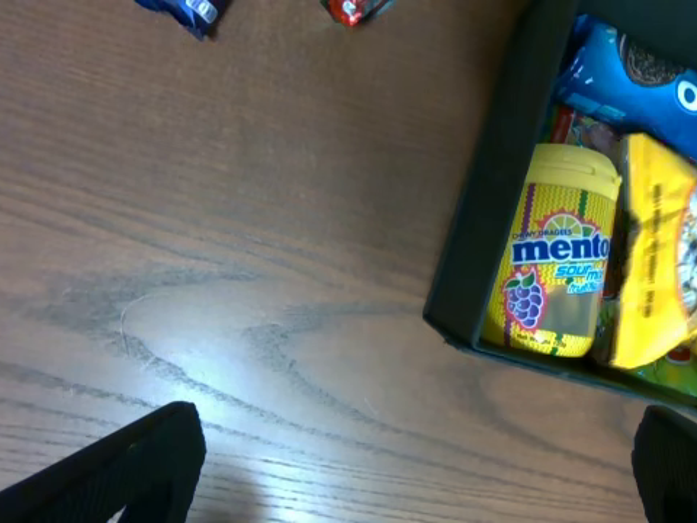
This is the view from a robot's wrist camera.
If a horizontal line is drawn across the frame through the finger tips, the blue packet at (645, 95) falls above it.
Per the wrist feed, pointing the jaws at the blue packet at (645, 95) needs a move up.
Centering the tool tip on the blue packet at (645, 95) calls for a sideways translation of 117 millimeters right.
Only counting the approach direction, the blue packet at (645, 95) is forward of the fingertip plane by 179 millimeters.
